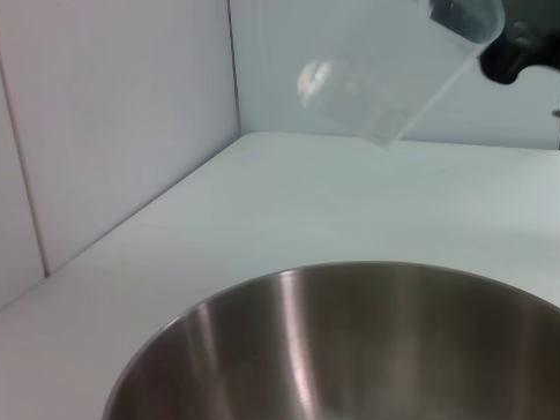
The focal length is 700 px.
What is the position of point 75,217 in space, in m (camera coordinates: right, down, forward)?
(-0.175, 0.006, 0.614)

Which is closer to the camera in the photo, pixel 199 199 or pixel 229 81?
pixel 199 199

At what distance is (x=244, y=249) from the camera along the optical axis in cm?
61.1

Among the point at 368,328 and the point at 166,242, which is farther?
the point at 166,242

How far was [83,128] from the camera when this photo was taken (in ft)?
2.007

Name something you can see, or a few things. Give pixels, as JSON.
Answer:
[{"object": "clear grain cup", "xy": [408, 54]}]

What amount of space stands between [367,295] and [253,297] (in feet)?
0.214

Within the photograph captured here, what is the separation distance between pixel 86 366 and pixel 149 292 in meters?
0.094

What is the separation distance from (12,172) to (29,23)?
4.43 inches

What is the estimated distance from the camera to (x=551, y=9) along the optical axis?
1.367 ft

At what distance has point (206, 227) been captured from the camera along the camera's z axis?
2.160 ft

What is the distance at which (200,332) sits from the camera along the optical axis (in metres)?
0.364

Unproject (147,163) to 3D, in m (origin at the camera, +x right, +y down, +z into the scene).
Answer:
(-0.133, -0.047, 0.713)

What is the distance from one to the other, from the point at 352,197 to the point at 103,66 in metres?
0.266

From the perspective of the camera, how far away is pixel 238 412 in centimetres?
37.4

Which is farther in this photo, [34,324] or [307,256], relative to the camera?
[307,256]

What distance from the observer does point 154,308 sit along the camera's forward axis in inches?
20.97

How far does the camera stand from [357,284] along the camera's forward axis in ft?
1.307
